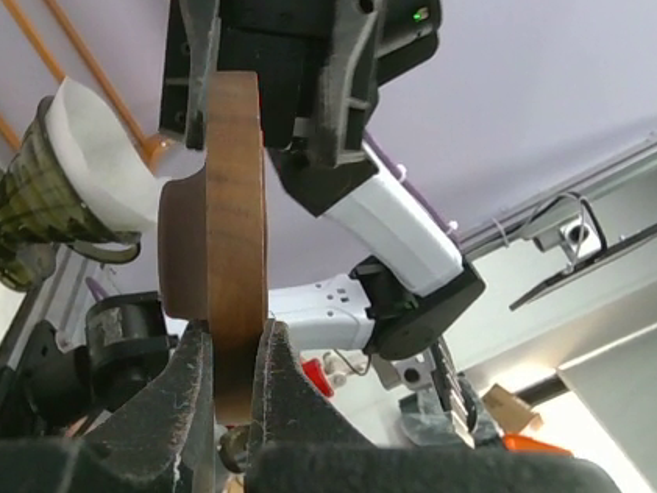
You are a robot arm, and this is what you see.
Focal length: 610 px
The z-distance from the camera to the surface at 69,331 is 26.4 inches.
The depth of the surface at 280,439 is 3.1 inches.
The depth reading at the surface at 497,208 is 35.2 inches.
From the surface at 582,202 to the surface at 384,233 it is 15.3 inches.
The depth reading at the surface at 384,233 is 19.6 inches.
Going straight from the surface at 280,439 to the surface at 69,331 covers 26.1 inches.
